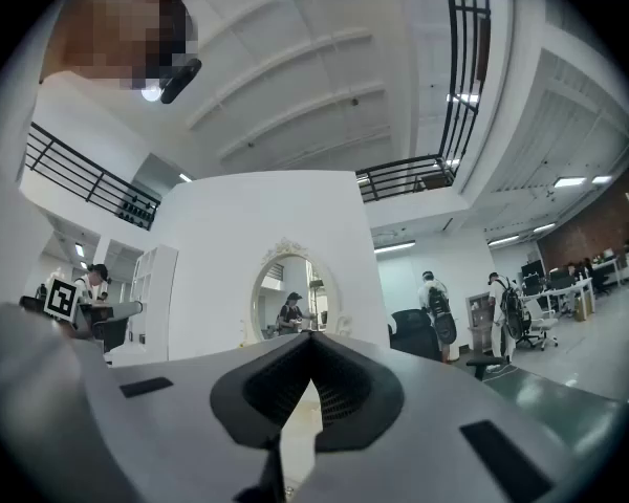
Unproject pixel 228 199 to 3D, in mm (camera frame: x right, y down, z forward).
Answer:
(-833, -506, 1379)

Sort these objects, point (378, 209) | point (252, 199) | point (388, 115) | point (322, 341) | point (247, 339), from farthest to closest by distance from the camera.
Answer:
point (388, 115)
point (378, 209)
point (252, 199)
point (247, 339)
point (322, 341)

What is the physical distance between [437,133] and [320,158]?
11.364ft

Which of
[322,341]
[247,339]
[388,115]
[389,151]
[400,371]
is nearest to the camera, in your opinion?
[400,371]

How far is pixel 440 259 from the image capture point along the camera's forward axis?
2891 mm

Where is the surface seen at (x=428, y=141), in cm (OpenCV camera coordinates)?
(307.2, -296.7, 325.5)

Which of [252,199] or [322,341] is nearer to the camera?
[322,341]

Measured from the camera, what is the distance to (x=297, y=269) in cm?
87.3

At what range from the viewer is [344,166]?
4.809 meters

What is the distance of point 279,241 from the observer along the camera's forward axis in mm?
886

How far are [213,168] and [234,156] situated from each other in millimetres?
903

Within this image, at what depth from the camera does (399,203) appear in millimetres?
2256

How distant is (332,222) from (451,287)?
10.992ft

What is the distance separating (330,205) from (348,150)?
4513 mm

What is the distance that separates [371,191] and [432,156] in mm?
1505

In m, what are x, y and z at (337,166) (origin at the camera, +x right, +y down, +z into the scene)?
(0.740, -2.788, 4.794)

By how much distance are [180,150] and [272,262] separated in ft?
17.150

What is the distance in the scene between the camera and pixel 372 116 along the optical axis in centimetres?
338.1

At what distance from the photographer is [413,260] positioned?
310.7 cm

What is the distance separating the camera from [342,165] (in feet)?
15.654

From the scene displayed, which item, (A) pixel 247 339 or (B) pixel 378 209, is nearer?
(A) pixel 247 339

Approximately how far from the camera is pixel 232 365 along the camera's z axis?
0.209 ft

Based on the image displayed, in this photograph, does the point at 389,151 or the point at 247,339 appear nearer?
the point at 247,339
